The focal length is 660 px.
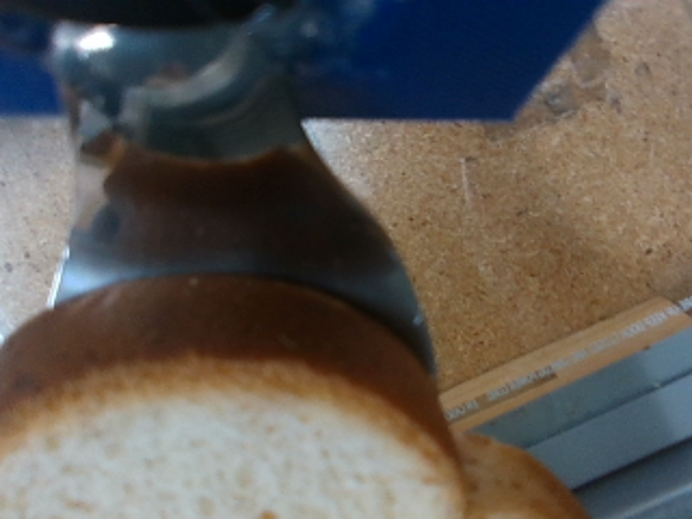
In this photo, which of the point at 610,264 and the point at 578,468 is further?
the point at 610,264

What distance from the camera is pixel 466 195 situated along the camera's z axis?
8.62 inches

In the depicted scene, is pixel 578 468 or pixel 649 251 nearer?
pixel 578 468

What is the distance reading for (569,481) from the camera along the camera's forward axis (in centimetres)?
16.2

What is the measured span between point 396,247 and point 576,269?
60 mm

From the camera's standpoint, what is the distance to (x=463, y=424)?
6.52 inches

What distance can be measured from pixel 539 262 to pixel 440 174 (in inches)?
1.78

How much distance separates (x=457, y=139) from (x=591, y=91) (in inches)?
1.72

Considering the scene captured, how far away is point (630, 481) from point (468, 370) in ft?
0.266

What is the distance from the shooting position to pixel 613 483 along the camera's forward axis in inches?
6.23

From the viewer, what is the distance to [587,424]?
160 mm

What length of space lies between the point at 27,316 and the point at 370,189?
13.0 centimetres

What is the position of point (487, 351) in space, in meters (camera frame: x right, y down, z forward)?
(0.046, 0.033, 0.231)

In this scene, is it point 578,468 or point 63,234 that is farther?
point 63,234

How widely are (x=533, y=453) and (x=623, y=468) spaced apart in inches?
0.84

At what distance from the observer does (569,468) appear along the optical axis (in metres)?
0.161

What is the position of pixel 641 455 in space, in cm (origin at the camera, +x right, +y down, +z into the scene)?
(6.8, 4.7, 15.9)

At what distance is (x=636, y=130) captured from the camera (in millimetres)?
211

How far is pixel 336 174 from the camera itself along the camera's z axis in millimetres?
220

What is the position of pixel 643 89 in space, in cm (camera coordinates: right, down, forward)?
(9.0, -5.2, 20.8)

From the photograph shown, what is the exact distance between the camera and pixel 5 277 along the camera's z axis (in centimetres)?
23.4
